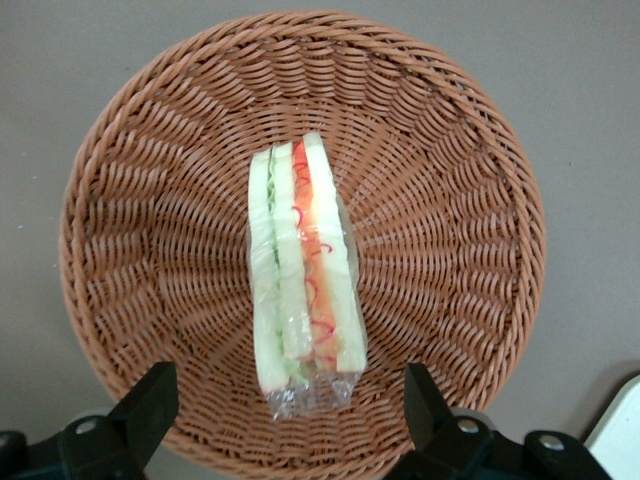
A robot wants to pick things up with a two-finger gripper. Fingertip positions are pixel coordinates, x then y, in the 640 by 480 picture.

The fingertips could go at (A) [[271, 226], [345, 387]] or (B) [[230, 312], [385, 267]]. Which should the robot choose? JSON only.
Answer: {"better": "B", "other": "slips"}

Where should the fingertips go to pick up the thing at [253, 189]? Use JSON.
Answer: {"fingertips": [[223, 286], [388, 262]]}

